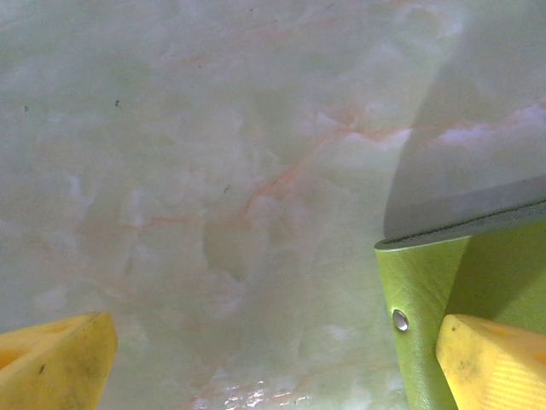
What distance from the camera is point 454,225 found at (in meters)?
0.106

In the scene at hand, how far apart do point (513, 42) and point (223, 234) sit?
0.111 m

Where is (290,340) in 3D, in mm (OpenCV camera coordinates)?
(6, 43, 106)

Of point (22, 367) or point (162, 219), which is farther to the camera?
point (162, 219)

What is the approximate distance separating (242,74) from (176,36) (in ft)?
0.080

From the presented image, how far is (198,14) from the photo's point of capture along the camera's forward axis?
10.5cm

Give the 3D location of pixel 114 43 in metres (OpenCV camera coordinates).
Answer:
(-0.050, -0.051, 0.105)

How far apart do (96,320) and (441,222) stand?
0.341ft

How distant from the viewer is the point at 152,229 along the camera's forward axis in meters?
0.105

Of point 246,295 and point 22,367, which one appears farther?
point 246,295

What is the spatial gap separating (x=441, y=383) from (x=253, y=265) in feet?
0.205

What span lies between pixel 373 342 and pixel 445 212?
4.8 cm

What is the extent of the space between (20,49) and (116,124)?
0.125ft

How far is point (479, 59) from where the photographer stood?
0.106 m

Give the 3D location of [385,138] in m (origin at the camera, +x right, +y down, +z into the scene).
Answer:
(0.036, -0.021, 0.106)

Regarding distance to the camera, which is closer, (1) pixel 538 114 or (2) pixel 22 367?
(2) pixel 22 367

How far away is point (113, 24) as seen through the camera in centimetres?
10.5

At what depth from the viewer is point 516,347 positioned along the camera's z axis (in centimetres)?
6.9

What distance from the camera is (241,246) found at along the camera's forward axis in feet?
0.346

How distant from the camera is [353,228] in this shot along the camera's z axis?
106 mm

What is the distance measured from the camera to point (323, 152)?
4.17 inches
